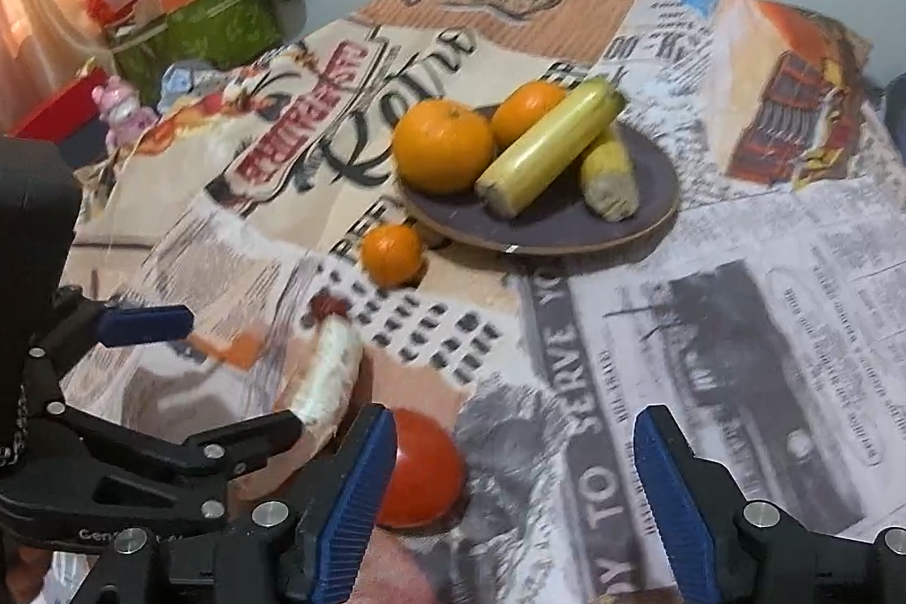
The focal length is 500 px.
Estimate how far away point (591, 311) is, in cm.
26.9
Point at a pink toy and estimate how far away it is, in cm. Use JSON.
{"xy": [122, 114], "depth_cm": 73.2}
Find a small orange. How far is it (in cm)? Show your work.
Position in the image: (443, 143)
Edge pixels: (413, 188), (468, 106)
Size in pixels = √((468 - 413)² + (188 - 106)²) = 99 px
Real size ≈ 6.4 cm
Distance from the camera = focal length × real size / size in pixels = 500 × 6.4 / 99 = 32.3 cm
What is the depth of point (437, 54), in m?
0.473
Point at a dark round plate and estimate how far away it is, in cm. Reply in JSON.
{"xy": [556, 224], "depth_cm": 31.4}
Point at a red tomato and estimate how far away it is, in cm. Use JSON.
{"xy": [425, 487], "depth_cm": 17.7}
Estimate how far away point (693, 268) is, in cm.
28.6
